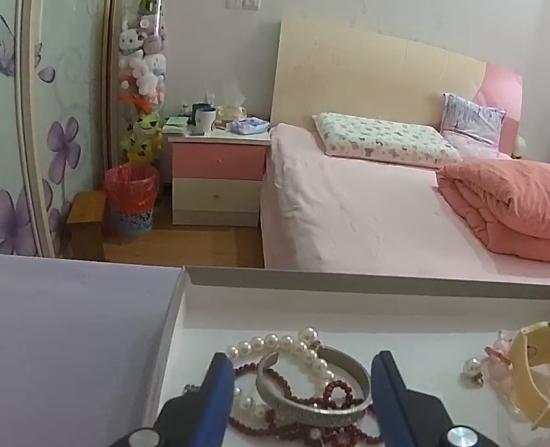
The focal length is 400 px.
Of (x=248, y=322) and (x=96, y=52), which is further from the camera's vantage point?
(x=96, y=52)

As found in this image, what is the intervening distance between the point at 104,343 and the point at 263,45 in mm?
1962

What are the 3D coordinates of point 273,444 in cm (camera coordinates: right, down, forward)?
(-0.2, 11.2, 18.1)

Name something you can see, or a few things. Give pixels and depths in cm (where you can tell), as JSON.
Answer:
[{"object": "white tray", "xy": [369, 284], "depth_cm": 27.8}, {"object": "pink bed", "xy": [401, 206], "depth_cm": 129.1}, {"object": "yellow watch", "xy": [545, 374], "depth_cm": 22.7}, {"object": "pearl bracelet", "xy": [284, 343]}, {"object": "silver bangle", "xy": [304, 410]}]

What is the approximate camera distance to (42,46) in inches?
45.20

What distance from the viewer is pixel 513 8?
1848mm

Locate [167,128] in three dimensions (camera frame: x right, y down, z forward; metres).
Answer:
(-0.487, -0.434, 1.727)

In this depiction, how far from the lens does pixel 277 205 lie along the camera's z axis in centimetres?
142.1

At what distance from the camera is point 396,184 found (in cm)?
147.8

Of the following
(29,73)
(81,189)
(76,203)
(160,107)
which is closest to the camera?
(29,73)

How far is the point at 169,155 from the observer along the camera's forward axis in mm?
1915

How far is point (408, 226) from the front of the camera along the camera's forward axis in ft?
3.814

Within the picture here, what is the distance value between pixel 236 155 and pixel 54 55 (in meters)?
0.925

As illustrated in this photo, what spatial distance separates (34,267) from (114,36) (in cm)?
183.1

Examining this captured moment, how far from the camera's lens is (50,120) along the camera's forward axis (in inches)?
51.89

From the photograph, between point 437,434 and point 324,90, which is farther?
point 324,90

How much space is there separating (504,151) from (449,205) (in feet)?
3.599

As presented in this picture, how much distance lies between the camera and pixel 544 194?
1.022 m
